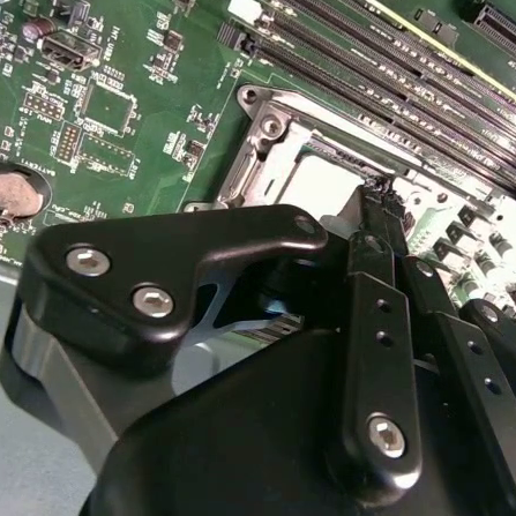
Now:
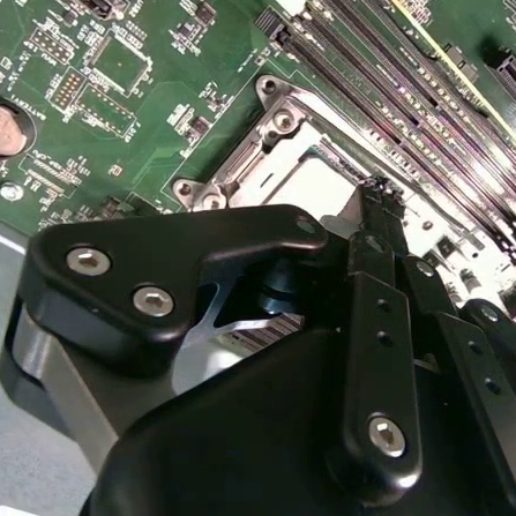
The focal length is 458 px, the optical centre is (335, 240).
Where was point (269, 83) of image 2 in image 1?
[250, 93]
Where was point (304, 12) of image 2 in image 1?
[262, 15]
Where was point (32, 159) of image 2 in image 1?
[54, 214]
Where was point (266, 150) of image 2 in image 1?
[261, 158]
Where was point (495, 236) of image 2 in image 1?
[515, 194]
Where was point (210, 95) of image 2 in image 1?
[197, 117]
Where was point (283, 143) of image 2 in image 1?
[276, 148]
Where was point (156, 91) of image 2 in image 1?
[146, 125]
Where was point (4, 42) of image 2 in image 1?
[2, 113]
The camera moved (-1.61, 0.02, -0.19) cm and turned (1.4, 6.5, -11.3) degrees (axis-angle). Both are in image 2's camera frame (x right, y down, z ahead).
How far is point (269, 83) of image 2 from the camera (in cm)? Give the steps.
Same point in image 1: (250, 93)
Lens distortion: small
With the camera's turn undone = (250, 93) rotated by (-1.4, -6.5, 11.3) degrees = (226, 83)
Shift in x = 226 - 269 = -43 px
Pixels from centre = 226 - 335 = -109 px
Depth = (focal length * move right - pixels from centre * move ahead) / shift = (458 * (-1.61) - (-109) * (-0.19)) / (-43) = (-737.38 - 20.71) / (-43) = -758.09 / (-43) = 17.6 cm
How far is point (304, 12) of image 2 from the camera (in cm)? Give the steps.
Same point in image 1: (262, 15)
Lens distortion: small
With the camera's turn undone = (262, 15) rotated by (-1.4, -6.5, 11.3) degrees = (254, 9)
Shift in x = 254 - 304 = -50 px
Pixels from centre = 254 - 335 = -81 px
Depth = (focal length * move right - pixels from centre * move ahead) / shift = (458 * (-1.61) - (-81) * (-0.19)) / (-50) = (-737.38 - 15.39) / (-50) = -752.77 / (-50) = 15.1 cm
